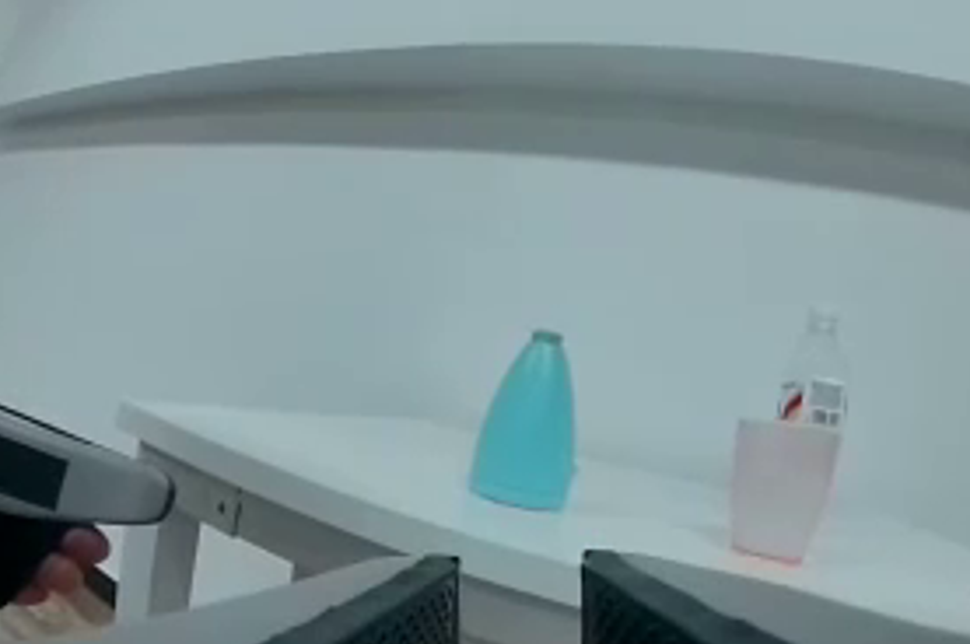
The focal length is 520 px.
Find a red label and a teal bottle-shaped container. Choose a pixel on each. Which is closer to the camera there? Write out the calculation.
Red label: at (810, 404), depth ~ 47.1 cm
Teal bottle-shaped container: at (527, 421), depth ~ 40.2 cm
Compare the depths: 40.2 < 47.1
Answer: teal bottle-shaped container
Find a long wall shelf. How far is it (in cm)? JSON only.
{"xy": [807, 127], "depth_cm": 93.5}
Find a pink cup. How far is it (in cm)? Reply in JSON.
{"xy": [775, 488], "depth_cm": 33.8}
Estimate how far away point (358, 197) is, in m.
1.21
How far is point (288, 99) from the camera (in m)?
1.36
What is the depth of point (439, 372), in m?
1.04
